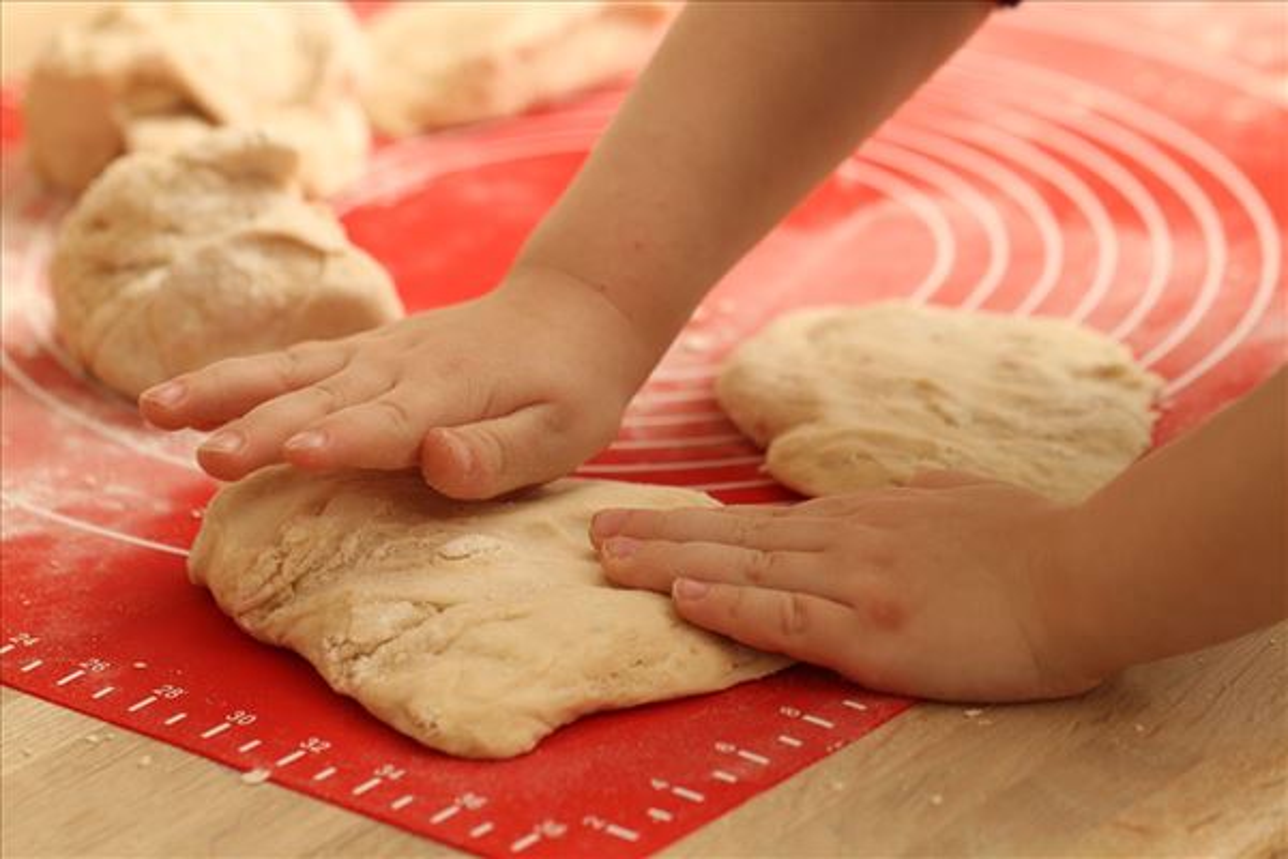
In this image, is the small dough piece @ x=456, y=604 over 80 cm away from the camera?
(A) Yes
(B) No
B
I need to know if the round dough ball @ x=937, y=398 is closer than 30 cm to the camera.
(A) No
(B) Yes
A
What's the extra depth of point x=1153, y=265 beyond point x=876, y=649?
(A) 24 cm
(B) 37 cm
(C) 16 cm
A
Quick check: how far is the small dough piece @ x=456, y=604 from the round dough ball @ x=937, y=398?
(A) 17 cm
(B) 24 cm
A
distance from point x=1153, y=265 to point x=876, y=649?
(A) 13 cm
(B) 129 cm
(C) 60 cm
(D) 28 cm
D
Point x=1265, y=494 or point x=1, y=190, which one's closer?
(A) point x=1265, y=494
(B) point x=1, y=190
A
